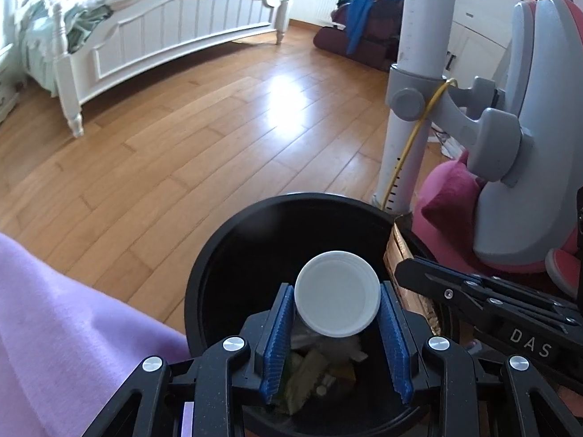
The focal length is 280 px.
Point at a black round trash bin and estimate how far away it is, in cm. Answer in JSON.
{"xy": [262, 248], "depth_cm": 32.1}
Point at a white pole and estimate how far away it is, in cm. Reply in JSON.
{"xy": [420, 5], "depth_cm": 28.3}
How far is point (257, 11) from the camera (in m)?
1.539
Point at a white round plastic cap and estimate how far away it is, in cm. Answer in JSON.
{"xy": [335, 286], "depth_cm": 10.8}
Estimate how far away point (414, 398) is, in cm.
6.3
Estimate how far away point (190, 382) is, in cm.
6.2
